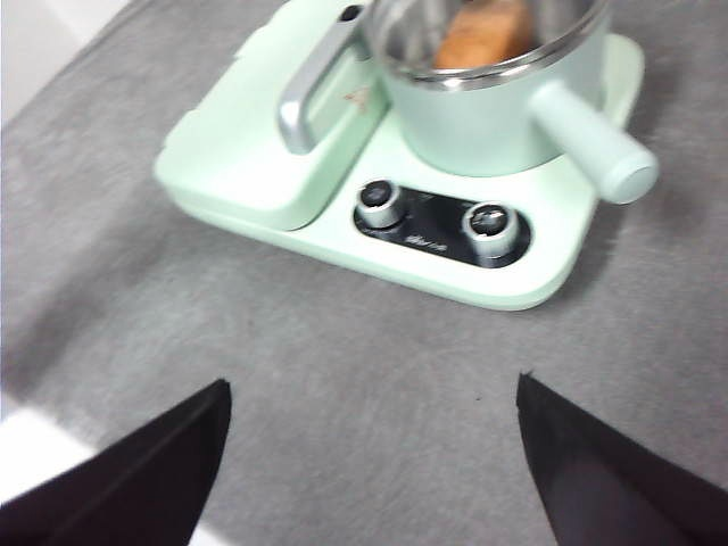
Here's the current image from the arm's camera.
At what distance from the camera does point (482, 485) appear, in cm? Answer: Relative to the camera, point (482, 485) sits at a depth of 31.3 centimeters.
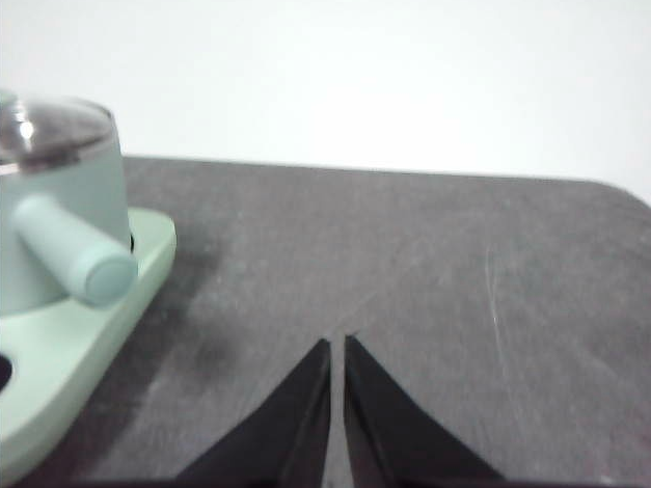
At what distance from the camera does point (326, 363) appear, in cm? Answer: Relative to the camera, point (326, 363) sits at a depth of 10.6 centimeters.
